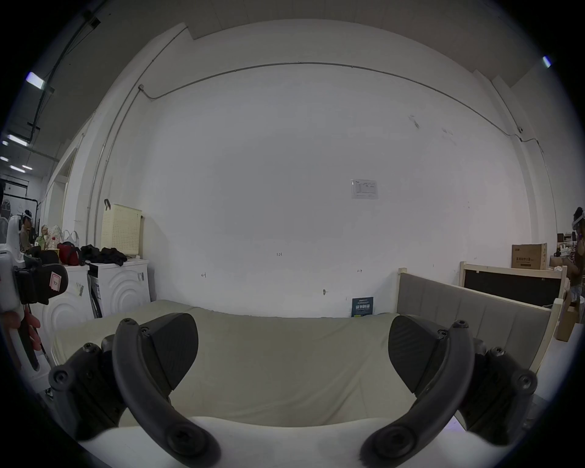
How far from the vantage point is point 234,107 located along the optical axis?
141.9cm

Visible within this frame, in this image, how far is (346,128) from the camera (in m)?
1.34

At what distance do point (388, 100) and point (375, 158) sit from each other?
2.908ft

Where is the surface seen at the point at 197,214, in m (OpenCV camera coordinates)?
(-0.822, -0.167, 1.349)

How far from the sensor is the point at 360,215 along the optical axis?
1276 millimetres

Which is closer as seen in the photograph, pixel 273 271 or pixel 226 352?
pixel 226 352

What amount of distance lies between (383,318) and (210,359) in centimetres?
110.4

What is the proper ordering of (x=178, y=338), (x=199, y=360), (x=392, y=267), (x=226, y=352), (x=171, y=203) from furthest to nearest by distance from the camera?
(x=171, y=203) → (x=392, y=267) → (x=226, y=352) → (x=199, y=360) → (x=178, y=338)

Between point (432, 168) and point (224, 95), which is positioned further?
point (224, 95)

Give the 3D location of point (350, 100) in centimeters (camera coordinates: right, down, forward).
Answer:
(59.3, -136.9, 136.0)

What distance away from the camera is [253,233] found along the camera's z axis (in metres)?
1.31

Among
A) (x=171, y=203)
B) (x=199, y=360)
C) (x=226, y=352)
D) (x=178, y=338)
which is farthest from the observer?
(x=171, y=203)

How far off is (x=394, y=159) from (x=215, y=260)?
1.77m

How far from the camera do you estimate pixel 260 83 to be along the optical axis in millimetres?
1437

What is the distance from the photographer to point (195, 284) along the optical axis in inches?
51.39

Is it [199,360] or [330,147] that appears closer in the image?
[199,360]

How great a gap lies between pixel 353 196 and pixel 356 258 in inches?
18.90

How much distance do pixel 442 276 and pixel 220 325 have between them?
1.89 m

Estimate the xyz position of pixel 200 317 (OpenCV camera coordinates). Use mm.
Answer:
(-662, 599, 1042)

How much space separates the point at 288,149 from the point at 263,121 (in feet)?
1.36

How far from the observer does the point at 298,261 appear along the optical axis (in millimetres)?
1276

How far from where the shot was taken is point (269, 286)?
1270 mm

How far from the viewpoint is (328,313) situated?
1.23 metres
